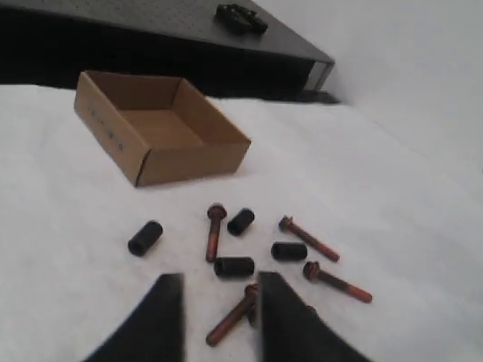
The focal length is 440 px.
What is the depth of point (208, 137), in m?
0.56
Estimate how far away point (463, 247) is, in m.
0.59
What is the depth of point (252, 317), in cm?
35.2
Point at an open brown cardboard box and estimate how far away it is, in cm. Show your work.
Location: (190, 164)
Opposite edges: (86, 126), (249, 139)
Size in the image = √((249 − 86)² + (139 − 126)²) = 164 px
Actual size ≈ 18.8 cm
Depth = focal length × actual size ÷ size in the image = 440 × 18.8 ÷ 164 = 50.4 cm
